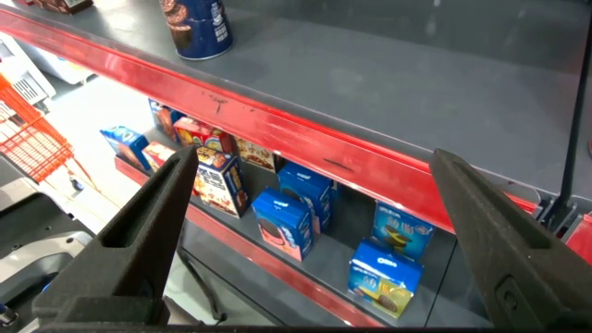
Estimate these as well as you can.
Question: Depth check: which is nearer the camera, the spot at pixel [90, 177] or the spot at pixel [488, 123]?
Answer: the spot at pixel [488, 123]

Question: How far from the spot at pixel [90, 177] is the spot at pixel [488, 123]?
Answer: approx. 194.0 cm

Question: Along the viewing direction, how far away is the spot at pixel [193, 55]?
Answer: approx. 33.4 cm

